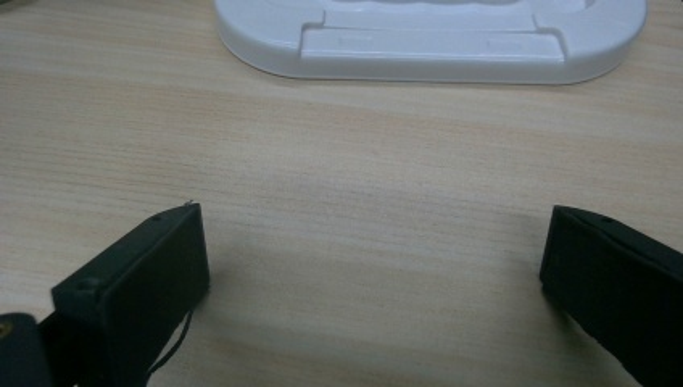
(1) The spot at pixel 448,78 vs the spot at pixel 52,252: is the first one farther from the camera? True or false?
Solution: true
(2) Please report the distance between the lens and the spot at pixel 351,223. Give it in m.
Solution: 0.11
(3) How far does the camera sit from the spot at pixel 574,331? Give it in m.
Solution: 0.09
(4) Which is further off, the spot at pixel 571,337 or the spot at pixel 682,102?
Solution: spot at pixel 682,102
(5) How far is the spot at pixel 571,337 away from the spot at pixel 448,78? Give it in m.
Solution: 0.09
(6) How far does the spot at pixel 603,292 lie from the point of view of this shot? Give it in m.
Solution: 0.07
